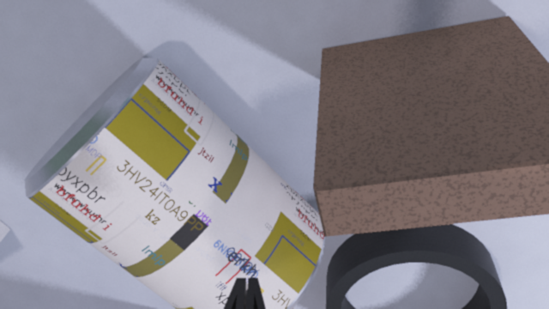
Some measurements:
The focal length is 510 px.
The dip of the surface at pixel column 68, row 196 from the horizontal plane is 3 degrees.
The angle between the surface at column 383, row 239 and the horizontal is 90 degrees.
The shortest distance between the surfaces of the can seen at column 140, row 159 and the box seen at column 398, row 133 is 35 mm.
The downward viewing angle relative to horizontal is 56 degrees.
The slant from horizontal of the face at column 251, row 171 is 85 degrees.
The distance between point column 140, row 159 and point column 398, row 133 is 88 mm.
